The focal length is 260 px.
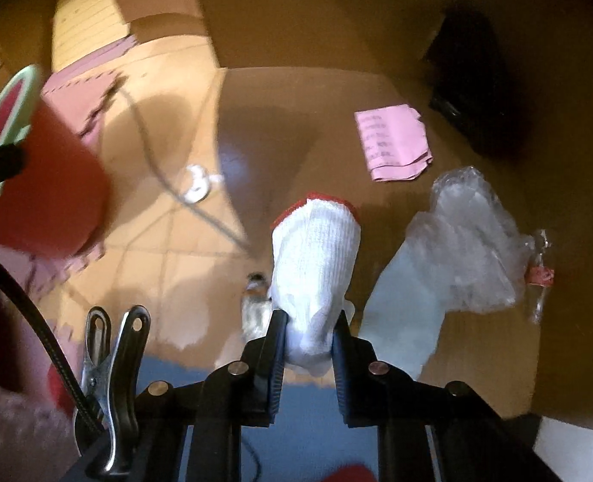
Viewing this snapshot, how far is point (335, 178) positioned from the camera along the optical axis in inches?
9.04

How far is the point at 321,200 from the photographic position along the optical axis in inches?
4.82

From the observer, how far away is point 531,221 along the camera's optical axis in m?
0.208

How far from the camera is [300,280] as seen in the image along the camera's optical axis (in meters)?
0.114

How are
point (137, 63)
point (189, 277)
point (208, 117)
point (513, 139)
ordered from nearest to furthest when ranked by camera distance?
1. point (513, 139)
2. point (189, 277)
3. point (208, 117)
4. point (137, 63)

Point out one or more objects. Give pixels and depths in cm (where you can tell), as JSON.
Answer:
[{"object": "white knit glove", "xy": [317, 263], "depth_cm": 11.4}, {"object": "crumpled clear plastic bag", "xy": [469, 241]}, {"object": "pink paper", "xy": [394, 141], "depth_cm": 22.0}]

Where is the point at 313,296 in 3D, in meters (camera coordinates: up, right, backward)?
(-0.023, 0.007, -0.108)

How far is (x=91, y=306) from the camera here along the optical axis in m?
0.320

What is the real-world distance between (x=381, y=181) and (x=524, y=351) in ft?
0.768

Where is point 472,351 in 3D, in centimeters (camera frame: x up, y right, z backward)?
(-9.9, 15.8, -18.5)

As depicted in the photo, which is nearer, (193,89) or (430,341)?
(430,341)

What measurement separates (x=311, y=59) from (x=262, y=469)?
0.529 m

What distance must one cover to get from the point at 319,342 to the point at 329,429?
0.863 ft

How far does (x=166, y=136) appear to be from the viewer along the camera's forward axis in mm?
394

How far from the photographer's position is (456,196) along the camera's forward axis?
0.657 feet

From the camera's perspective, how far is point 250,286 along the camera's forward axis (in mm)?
315
